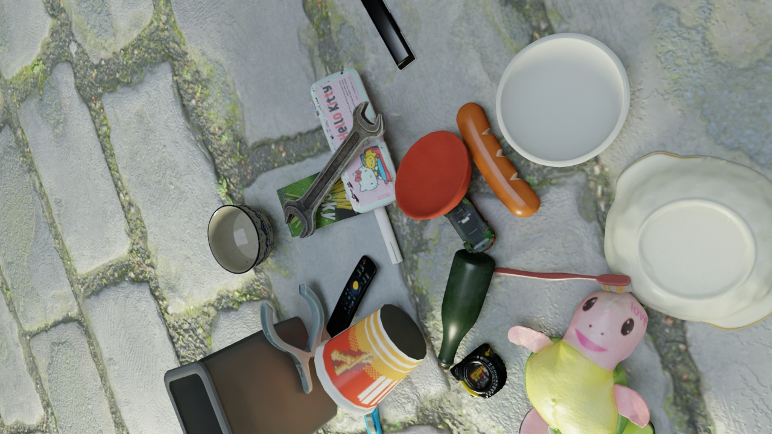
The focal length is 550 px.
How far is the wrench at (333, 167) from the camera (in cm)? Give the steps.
Edges: (380, 113), (299, 222)
True size parallel to the image plane ≈ 19.1 cm
Size in pixels = √((380 - 299)² + (222 - 113)²) = 136 px
Depth = focal length · true size / size in pixels = 550 · 19.1 / 136 = 77.2 cm
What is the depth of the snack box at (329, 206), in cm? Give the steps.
Edges: (281, 207), (343, 184)
True size parallel to the image plane ≈ 10.2 cm
Size in pixels = √((343 - 281)² + (207 - 184)²) = 66 px
Depth = focal length · true size / size in pixels = 550 · 10.2 / 66 = 85.0 cm
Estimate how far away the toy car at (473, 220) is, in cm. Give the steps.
Edges: (456, 206), (487, 250)
True size parallel to the image plane ≈ 7.1 cm
Size in pixels = √((487 - 456)² + (250 - 206)²) = 54 px
Depth = focal length · true size / size in pixels = 550 · 7.1 / 54 = 72.3 cm
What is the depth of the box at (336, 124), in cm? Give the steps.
Edges: (333, 73), (380, 207)
True size parallel to the image plane ≈ 20.1 cm
Size in pixels = √((380 - 333)² + (207 - 73)²) = 142 px
Depth = focal length · true size / size in pixels = 550 · 20.1 / 142 = 77.9 cm
